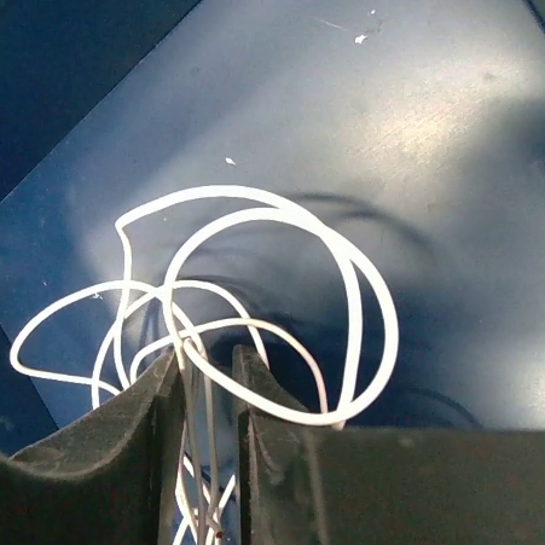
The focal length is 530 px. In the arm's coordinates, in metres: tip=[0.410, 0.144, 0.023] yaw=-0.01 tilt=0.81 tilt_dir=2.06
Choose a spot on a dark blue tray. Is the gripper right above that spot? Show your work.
Dark blue tray: pixel (520, 166)
Where the gripper would land: (213, 353)
Error right in the picture: about 0.074 m
Error up in the picture: about 0.052 m
Picture right, in the arm's axes = (cos(yaw), sin(yaw)) = (cos(-0.01), sin(-0.01)) = (1.000, -0.010)
Picture up, in the arm's axes = (-sin(yaw), cos(yaw)) = (0.010, 1.000)
Move = error right * picture right + error up * picture up = 0.074 * (1.000, -0.010) + 0.052 * (0.010, 1.000) = (0.075, 0.051) m
New position = tip + move = (0.410, 0.144) + (0.075, 0.051) = (0.485, 0.195) m
Length of the move = sqrt(0.075^2 + 0.051^2) = 0.091 m
Lined up (within 0.02 m)? 0.091 >= 0.02, so no
